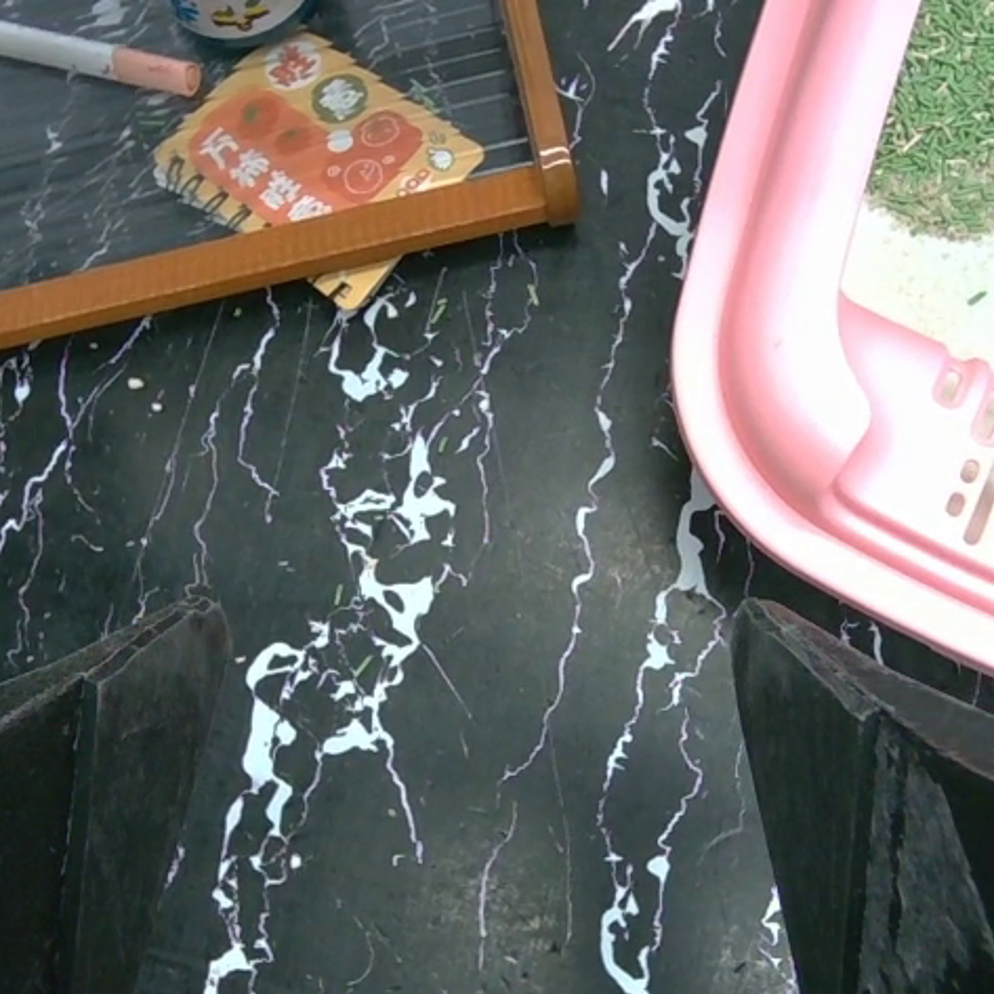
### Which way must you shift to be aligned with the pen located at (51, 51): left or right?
left

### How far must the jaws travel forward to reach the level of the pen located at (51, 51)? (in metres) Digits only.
0.306

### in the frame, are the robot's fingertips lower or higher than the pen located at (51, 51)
lower

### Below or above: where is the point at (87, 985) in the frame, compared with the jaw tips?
below

